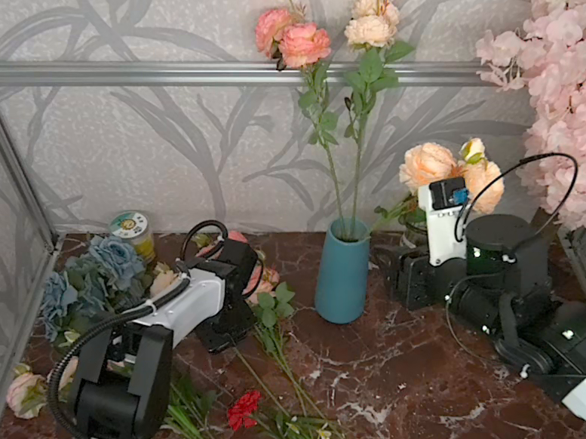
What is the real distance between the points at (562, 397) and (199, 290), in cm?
44.0
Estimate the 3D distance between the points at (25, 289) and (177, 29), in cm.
63.5
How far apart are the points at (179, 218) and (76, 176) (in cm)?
22.8
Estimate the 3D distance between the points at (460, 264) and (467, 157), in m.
0.151
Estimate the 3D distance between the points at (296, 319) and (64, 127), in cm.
58.0
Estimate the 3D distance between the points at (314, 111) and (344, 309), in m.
0.389
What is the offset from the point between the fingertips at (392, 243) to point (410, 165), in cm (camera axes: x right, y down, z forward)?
3.1, -10.8, 3.8
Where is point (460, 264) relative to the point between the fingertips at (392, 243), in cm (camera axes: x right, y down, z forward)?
5.3, 3.1, -11.0
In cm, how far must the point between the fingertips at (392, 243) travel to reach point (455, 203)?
13.4
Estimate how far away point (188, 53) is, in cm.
95.5
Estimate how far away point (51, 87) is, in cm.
99.9
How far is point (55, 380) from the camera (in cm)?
53.9
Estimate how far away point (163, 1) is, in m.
0.889
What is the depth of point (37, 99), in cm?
101.4
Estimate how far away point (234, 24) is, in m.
0.922
